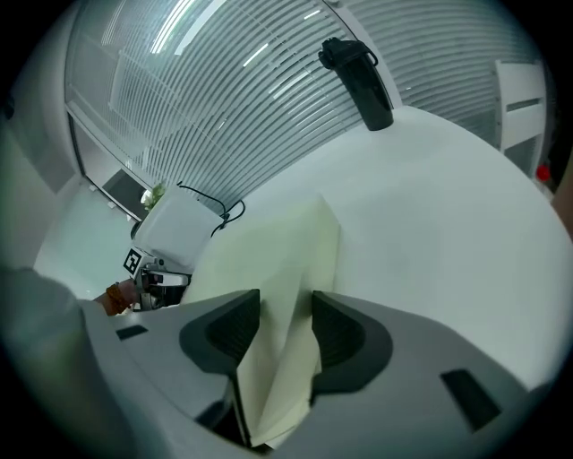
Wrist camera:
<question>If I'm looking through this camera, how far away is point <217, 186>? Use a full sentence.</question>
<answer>The camera's distance to point <217, 186> comes out to 573 mm.</answer>
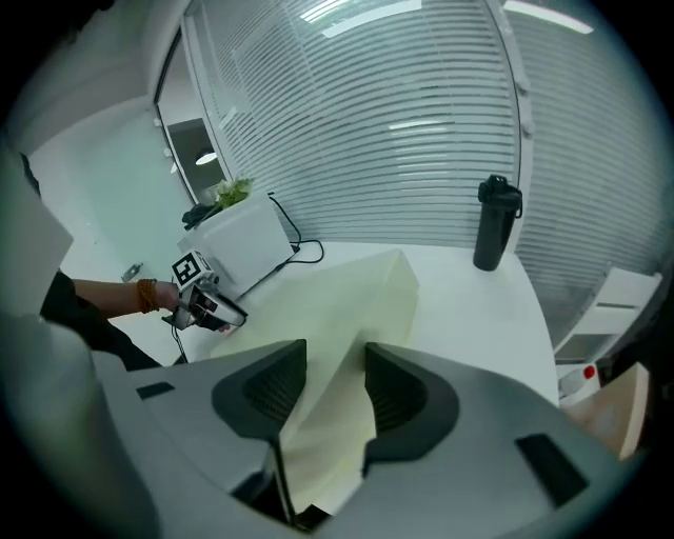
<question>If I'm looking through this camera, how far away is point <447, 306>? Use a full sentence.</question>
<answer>The camera's distance to point <447, 306> comes out to 279 mm.</answer>
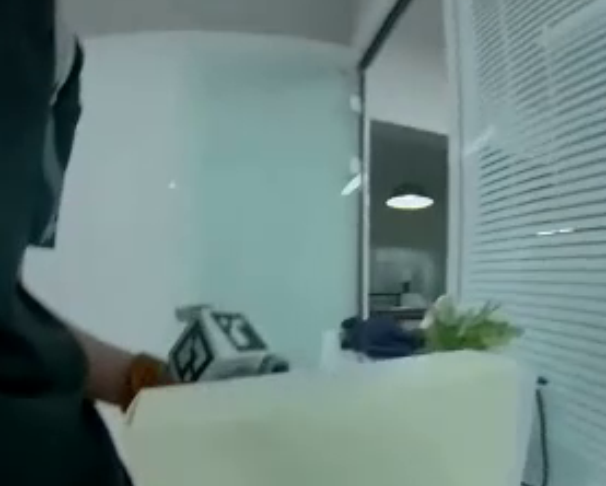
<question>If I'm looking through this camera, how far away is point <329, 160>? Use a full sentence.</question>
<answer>The camera's distance to point <329, 160> comes out to 1785 mm.</answer>
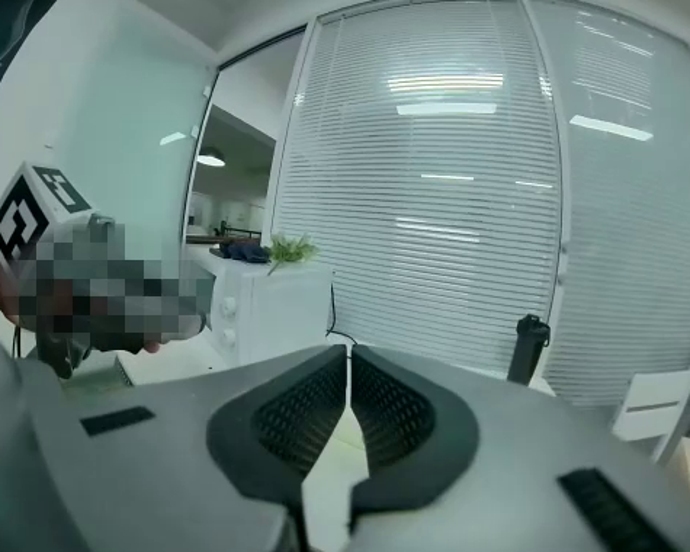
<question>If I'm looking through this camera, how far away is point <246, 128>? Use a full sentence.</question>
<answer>The camera's distance to point <246, 128> comes out to 1698 mm.</answer>
